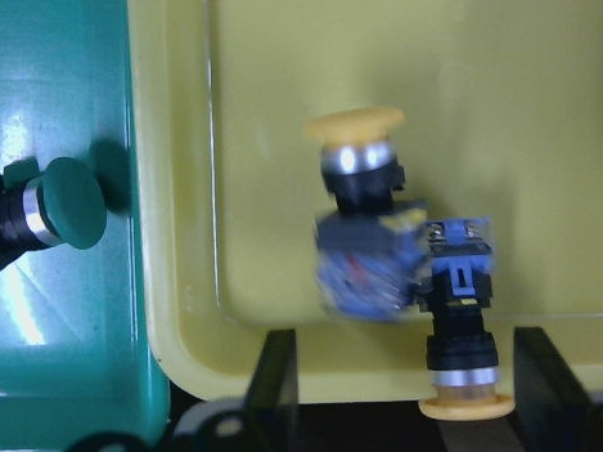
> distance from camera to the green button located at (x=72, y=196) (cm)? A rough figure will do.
24 cm.
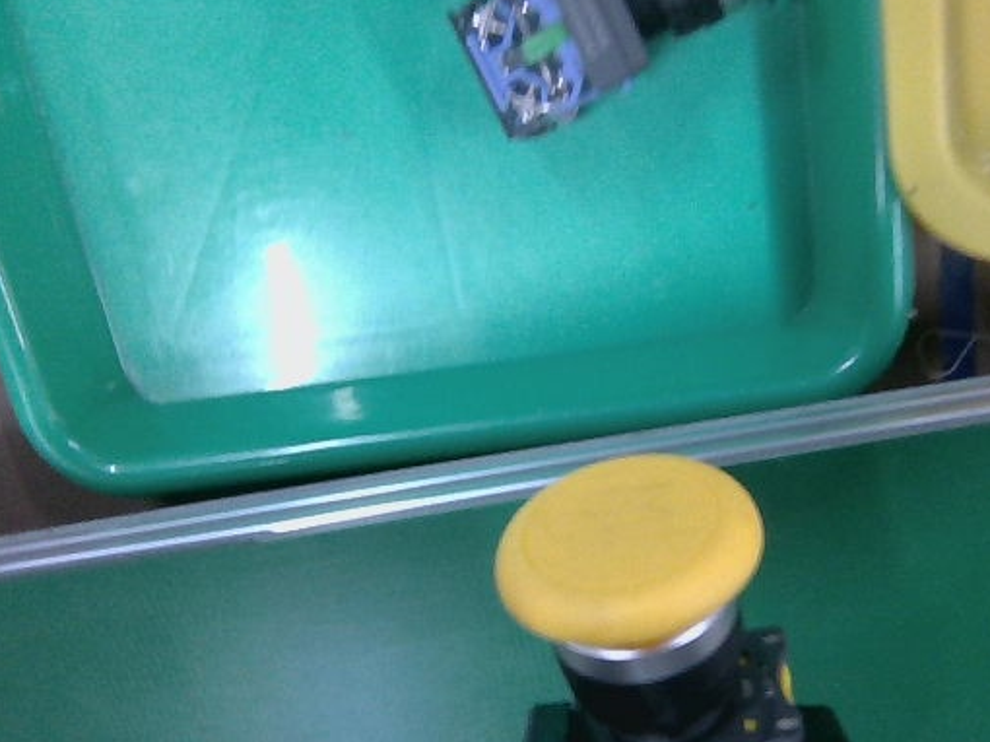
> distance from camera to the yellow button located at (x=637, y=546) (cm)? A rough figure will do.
13 cm.
